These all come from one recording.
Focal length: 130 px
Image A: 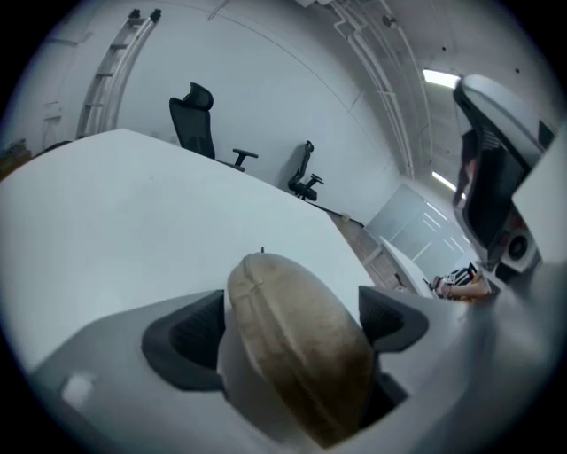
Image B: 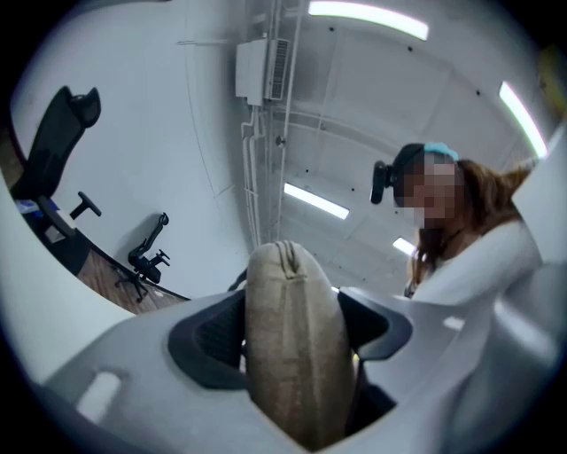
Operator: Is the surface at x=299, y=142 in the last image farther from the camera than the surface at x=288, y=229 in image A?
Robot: Yes.
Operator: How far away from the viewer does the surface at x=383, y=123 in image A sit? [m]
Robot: 2.16 m.
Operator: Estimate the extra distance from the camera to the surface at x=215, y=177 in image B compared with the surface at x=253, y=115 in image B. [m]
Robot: 0.56 m.
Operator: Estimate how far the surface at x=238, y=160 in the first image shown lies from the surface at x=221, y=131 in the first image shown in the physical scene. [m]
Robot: 0.83 m.
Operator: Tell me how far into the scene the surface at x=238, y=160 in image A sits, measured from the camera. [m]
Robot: 1.10 m.
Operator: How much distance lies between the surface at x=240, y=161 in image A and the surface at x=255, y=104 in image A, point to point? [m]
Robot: 1.02 m.
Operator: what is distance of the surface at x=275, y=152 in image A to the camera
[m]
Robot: 1.91 m.
